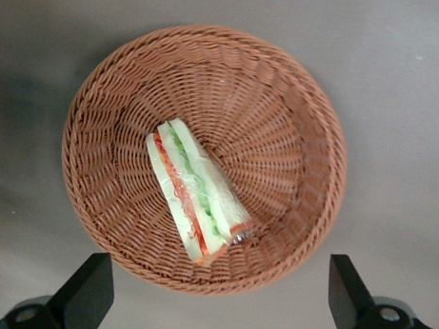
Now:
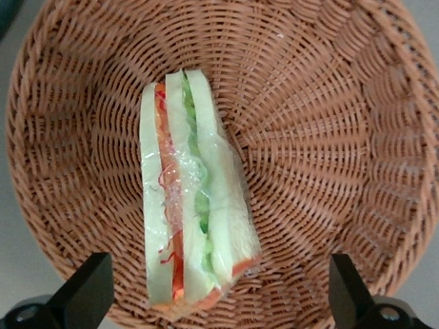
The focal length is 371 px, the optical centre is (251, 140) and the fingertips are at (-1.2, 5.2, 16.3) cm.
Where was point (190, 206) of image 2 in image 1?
[197, 203]
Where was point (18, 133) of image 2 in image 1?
[73, 169]
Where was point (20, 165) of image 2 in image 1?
[77, 189]
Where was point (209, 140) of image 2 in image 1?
[196, 161]
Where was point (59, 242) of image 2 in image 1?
[107, 237]
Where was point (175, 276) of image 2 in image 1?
[200, 243]
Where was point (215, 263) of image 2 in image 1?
[220, 230]
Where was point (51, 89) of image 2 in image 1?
[88, 137]
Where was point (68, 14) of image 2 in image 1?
[97, 90]
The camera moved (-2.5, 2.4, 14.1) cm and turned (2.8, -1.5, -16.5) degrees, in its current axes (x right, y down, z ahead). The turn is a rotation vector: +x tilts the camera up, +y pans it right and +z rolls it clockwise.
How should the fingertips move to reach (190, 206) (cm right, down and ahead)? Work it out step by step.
In image 1: (197, 203)
Lens distortion: small
Corrected for the turn = (197, 203) rotated by (-2.8, 1.5, 16.5) degrees = (188, 205)
Disparity in x = 188 - 190 = -2 px, too small to triangulate
Depth by eye ≈ 19.6 cm
Right of the camera = (x - centre x) * depth / focal length = (190 - 251) * 19.6 / 371 = -3.2 cm
Down from the camera = (y - centre y) * depth / focal length = (206 - 140) * 19.6 / 371 = 3.5 cm
From the fingertips = (right, down, depth) - fingertips = (-3.2, 3.5, 19.6) - (-1.2, 5.2, 16.3) = (-2.0, -1.7, 3.3) cm
Between the fingers? no
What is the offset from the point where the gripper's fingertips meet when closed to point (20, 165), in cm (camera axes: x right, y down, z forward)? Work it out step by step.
In image 1: (77, 189)
Lens distortion: small
Corrected for the turn = (77, 189) rotated by (-2.8, 1.5, 16.5) degrees = (79, 157)
Disparity in x = 79 - 20 = 59 px
Pixels from centre = 79 - 251 = -172 px
Depth = (focal length * move right - pixels from centre * move ahead) / disparity = (371 * (-2.5) - (-172) * 14.1) / 59 = (-927.5 - (-2425.2)) / 59 = 1497.7 / 59 = 25.4 cm
Right of the camera ≈ -16.0 cm
Down from the camera ≈ 1.7 cm
From the fingertips = (right, down, depth) - fingertips = (-16.0, 1.7, 25.4) - (-1.2, 5.2, 16.3) = (-14.8, -3.5, 9.1) cm
Between the fingers? no
